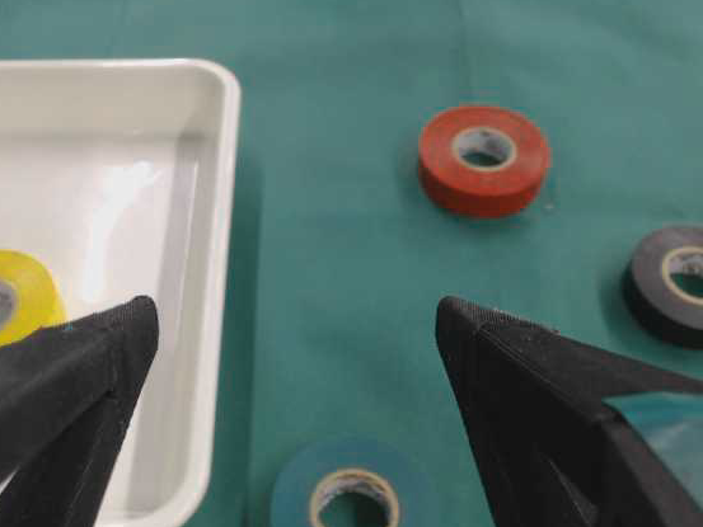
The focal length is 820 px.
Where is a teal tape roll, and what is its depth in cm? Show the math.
Location: (360, 466)
Edge pixels: (273, 497), (435, 497)
Size in pixels = 435 - 273 = 162 px
Physical size ≈ 7.0 cm
Distance = focal length * physical size / size in pixels = 820 * 7.0 / 162 = 35.4 cm
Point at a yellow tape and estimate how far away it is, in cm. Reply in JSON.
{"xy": [9, 282], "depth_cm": 42.0}
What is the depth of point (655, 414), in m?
0.095
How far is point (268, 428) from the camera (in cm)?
39.1
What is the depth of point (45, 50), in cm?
57.3
